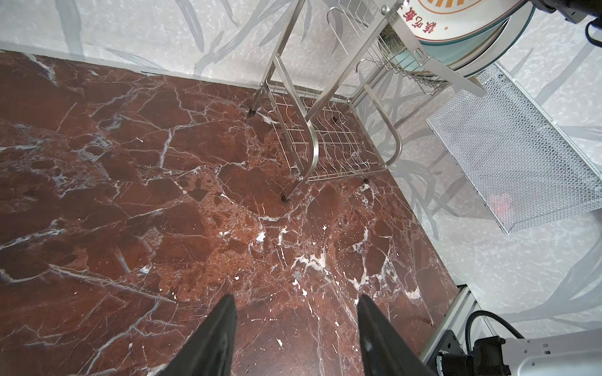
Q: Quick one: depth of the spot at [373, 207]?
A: The camera is 0.618m from the spot at [373, 207].
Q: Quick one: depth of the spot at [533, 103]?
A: The camera is 0.509m from the spot at [533, 103].
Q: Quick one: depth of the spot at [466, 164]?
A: The camera is 0.591m from the spot at [466, 164].
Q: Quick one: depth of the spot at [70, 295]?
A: The camera is 0.238m from the spot at [70, 295].
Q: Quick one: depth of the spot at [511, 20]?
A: The camera is 0.322m from the spot at [511, 20].
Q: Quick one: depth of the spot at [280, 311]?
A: The camera is 0.348m from the spot at [280, 311].
